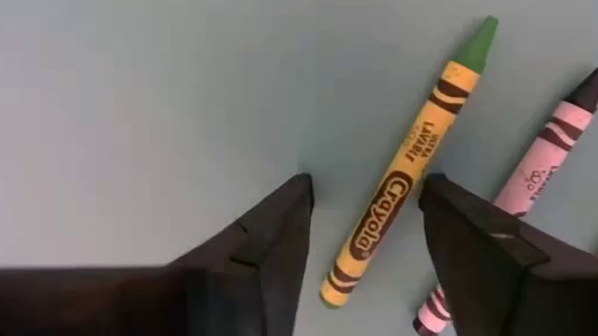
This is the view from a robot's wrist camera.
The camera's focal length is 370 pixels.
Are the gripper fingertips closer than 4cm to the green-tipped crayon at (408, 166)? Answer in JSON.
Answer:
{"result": true}
